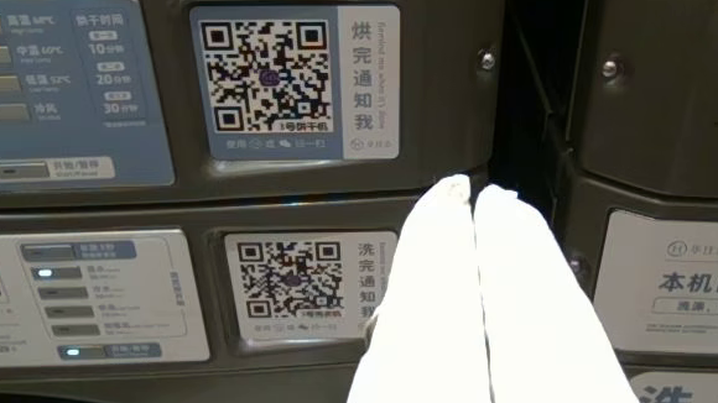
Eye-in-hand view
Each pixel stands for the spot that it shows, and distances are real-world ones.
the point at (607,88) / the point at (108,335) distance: 33 cm
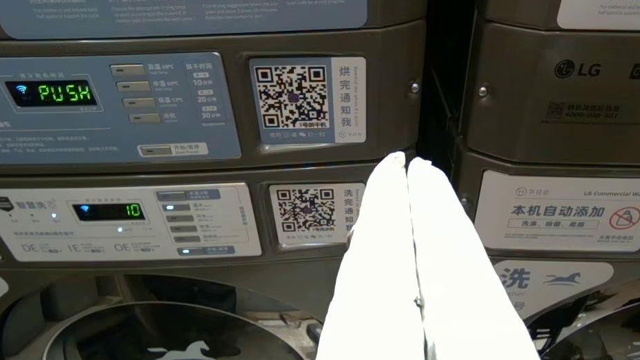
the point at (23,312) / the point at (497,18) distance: 70 cm
